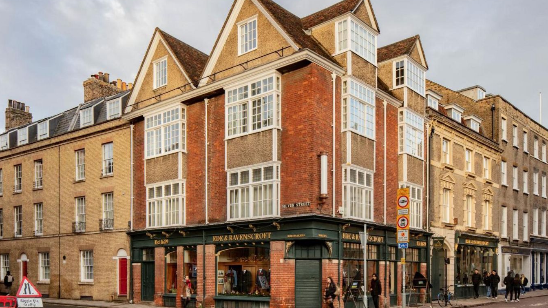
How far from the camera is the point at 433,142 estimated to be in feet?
97.5

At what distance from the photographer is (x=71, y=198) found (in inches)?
1277

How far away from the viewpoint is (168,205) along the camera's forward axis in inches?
1061

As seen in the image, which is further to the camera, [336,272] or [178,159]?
[178,159]

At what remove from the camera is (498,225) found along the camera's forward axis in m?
36.4

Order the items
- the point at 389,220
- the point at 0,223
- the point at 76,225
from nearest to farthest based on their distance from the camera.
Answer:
the point at 389,220 → the point at 76,225 → the point at 0,223

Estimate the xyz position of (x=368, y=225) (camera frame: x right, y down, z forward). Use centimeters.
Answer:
(412, 312, 2346)

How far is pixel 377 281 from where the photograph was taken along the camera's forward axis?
22.3 metres

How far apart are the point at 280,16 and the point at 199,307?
13443 mm

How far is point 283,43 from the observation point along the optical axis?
74.2 feet

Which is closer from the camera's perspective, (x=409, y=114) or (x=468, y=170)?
(x=409, y=114)

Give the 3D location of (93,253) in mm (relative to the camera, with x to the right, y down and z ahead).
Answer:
(-10153, 5603, 30674)

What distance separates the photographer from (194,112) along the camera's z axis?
26.4 metres

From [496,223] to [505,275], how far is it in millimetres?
3893

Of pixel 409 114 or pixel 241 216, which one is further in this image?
pixel 409 114

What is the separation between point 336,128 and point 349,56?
3280 mm

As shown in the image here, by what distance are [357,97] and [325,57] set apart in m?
2.42

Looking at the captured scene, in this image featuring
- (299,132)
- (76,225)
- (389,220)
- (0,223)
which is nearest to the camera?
(299,132)

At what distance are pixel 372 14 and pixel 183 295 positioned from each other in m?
15.6

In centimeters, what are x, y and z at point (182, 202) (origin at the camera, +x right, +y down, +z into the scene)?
(-442, 236, 2612)

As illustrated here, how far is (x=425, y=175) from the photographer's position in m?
28.6

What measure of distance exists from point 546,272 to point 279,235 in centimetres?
3227

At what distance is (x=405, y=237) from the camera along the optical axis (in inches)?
778
